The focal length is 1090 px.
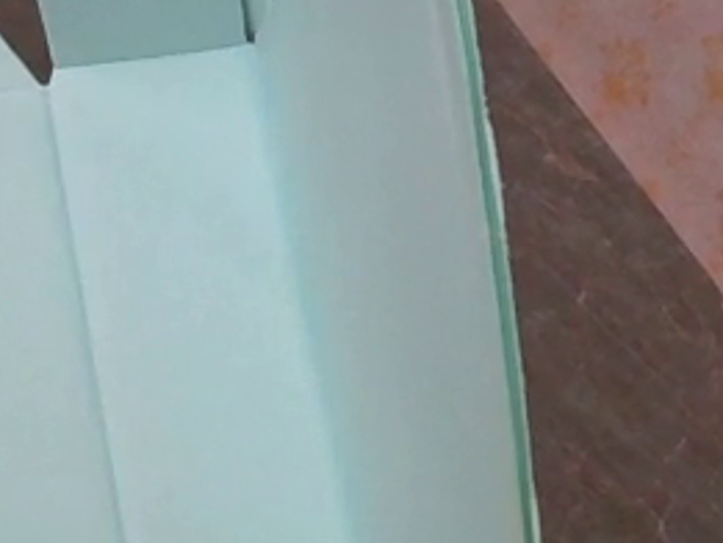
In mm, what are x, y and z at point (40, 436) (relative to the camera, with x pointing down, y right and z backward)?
(27, -52, -194)

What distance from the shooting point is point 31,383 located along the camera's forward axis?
0.645ft

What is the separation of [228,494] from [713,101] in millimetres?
526

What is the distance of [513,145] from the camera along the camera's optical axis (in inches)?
26.44

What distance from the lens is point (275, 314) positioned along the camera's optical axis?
0.20 metres

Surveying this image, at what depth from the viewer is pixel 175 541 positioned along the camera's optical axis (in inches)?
7.35

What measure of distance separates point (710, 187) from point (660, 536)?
24.2 cm

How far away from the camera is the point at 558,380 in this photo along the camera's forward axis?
54.8cm

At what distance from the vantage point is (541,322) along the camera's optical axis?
573 mm

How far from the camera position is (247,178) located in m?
0.20

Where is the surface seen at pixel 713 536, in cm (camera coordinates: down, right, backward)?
(12.9, 17.0, -50.7)

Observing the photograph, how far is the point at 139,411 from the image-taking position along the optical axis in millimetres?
194

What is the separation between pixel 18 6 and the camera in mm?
625

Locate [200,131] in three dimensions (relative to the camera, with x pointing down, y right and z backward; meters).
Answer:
(-0.026, -0.029, -0.209)

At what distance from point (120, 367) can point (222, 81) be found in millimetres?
57
